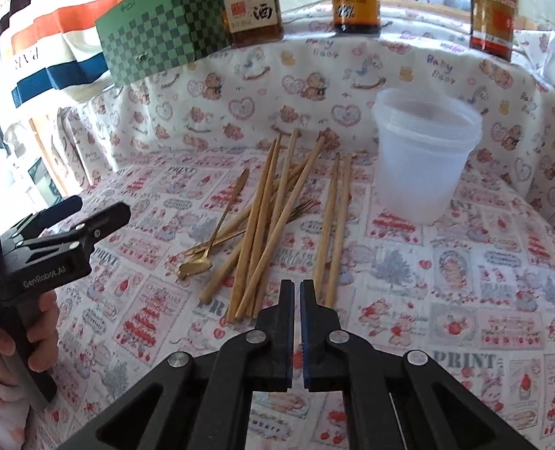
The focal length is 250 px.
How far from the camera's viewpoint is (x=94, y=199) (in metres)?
0.351

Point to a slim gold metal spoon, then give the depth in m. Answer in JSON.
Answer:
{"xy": [211, 245], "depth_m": 0.218}

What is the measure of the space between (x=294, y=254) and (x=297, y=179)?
10.1 centimetres

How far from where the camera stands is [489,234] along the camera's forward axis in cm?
18.1

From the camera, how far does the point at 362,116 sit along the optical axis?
0.266 meters

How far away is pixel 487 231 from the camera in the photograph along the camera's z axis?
184 millimetres

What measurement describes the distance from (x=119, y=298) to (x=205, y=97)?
0.267m

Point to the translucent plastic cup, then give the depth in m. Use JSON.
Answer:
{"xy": [423, 159], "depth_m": 0.160}

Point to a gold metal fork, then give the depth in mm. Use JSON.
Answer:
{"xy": [298, 208], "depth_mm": 248}

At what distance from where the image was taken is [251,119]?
31.2cm

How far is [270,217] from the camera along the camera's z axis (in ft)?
0.768

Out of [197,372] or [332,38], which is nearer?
[197,372]

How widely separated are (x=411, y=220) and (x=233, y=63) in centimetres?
27.0

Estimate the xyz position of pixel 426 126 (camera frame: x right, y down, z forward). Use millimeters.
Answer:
(101, -68, 140)

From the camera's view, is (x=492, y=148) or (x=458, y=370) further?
(x=492, y=148)

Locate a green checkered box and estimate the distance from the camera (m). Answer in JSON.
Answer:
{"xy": [166, 29], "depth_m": 0.215}

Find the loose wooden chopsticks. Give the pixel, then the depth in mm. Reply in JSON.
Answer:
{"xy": [269, 224], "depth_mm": 230}

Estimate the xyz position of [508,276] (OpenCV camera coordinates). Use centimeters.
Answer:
(20.1, 4.7, 14.6)

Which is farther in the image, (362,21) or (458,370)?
(362,21)

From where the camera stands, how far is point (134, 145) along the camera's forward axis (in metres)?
0.411

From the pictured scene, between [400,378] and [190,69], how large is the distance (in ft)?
1.210

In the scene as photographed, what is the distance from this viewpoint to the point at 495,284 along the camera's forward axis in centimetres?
14.6
